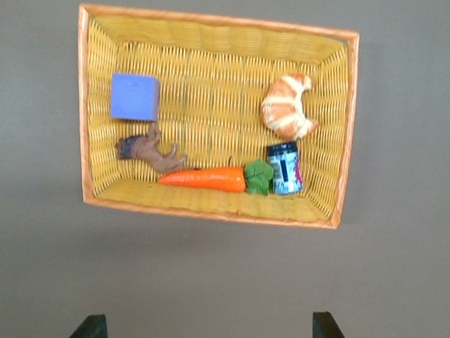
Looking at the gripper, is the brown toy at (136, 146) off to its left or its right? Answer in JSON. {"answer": "left"}
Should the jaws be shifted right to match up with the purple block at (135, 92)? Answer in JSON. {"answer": false}
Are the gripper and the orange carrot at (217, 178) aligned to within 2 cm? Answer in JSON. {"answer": false}
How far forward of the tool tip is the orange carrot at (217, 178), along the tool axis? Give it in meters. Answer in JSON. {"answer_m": 0.392}
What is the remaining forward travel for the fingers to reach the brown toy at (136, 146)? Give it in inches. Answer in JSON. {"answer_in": 15.4}
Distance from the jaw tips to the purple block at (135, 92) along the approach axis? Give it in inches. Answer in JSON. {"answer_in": 13.9}
